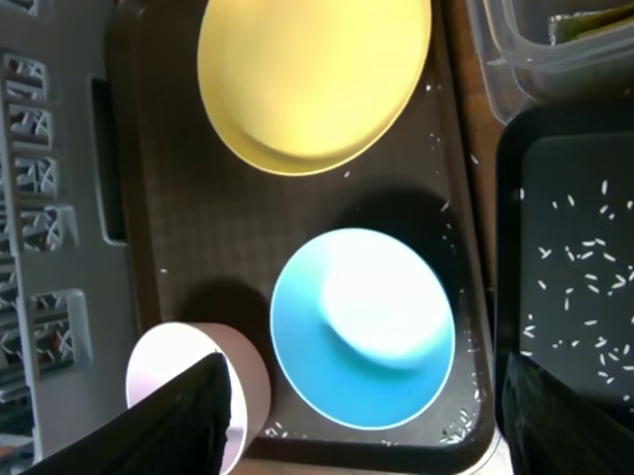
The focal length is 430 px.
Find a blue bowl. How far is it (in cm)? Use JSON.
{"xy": [365, 327], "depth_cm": 30.0}
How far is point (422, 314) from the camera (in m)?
0.281
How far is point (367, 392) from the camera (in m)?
0.281
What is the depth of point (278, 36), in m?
0.324
